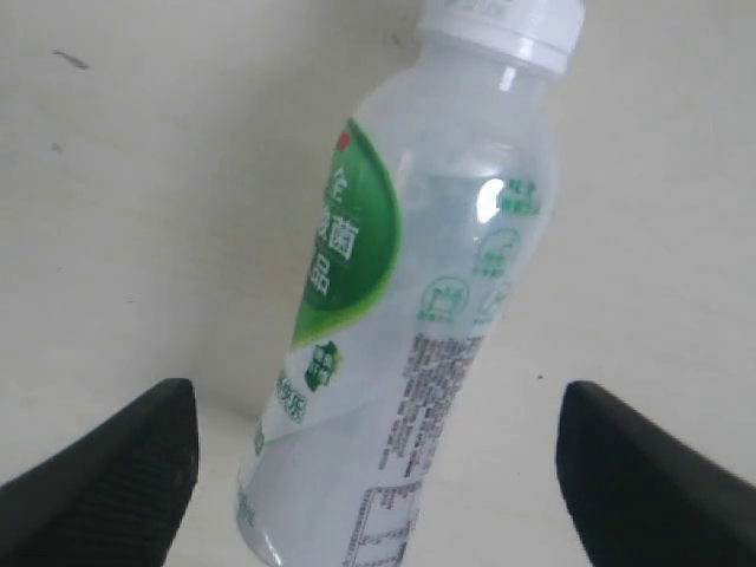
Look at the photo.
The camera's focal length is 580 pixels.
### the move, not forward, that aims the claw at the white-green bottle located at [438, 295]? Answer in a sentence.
In the wrist camera view, aligning the jaws with the white-green bottle located at [438, 295] takes a move of 1.4 centimeters to the right and 1.4 centimeters up.

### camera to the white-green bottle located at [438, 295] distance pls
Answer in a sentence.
Seen from the camera, the white-green bottle located at [438, 295] lies at a depth of 14.6 centimeters.

